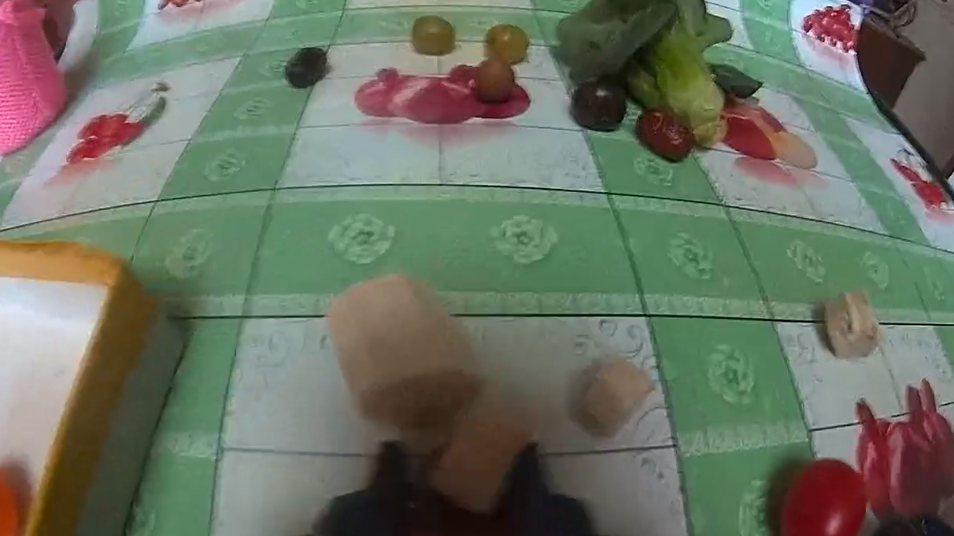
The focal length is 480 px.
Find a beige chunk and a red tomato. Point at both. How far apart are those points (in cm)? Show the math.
Beige chunk: pixel (408, 363), depth ≈ 11.3 cm
Red tomato: pixel (823, 505), depth ≈ 9.9 cm
Offset across the image ≈ 12.1 cm
Depth offset = 11.3 - 9.9 = 1.4 cm
Total distance = √(offset across the image² + depth offset²) = √(12.1² + 1.4²) = 12.2 cm
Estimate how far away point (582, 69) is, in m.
0.226
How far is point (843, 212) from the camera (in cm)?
19.9
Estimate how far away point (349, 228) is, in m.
0.172
